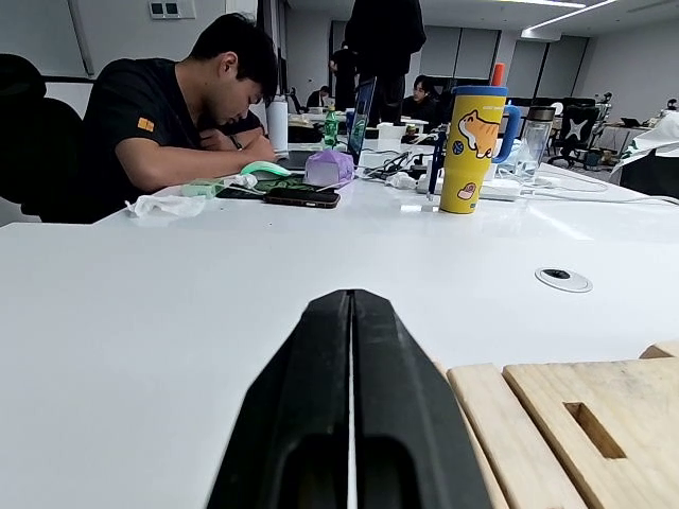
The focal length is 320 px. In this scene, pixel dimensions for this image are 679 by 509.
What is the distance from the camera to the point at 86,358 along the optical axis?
0.772 ft

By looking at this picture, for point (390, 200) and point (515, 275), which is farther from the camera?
point (390, 200)

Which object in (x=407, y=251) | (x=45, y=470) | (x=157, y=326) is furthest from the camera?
(x=407, y=251)

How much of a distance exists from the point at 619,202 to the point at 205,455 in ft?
2.996

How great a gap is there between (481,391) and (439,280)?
7.29 inches

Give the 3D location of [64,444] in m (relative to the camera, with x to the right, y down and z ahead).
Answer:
(-0.157, 0.093, 0.177)

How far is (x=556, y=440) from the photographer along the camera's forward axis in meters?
0.163

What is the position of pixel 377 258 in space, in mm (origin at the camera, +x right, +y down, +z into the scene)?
(39, -25, 412)

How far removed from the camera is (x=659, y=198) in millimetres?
765

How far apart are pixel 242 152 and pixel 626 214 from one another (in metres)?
0.871

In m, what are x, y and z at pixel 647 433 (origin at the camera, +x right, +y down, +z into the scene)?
(0.159, 0.082, 0.168)

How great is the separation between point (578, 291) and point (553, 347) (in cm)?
12.4

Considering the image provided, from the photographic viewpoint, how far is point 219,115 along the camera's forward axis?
0.926 meters

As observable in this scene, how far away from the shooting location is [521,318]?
0.304 meters

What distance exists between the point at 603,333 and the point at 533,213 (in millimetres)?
397

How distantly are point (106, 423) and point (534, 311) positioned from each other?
352mm

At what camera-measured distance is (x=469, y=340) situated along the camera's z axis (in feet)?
0.893

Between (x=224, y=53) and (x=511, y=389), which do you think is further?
(x=224, y=53)

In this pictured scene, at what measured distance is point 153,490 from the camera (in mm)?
159

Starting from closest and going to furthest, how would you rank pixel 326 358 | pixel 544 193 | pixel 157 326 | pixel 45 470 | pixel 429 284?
pixel 326 358 → pixel 45 470 → pixel 157 326 → pixel 429 284 → pixel 544 193

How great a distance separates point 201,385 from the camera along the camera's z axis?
219 millimetres

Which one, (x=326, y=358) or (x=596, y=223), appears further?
(x=596, y=223)

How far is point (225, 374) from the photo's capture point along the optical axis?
0.746 ft
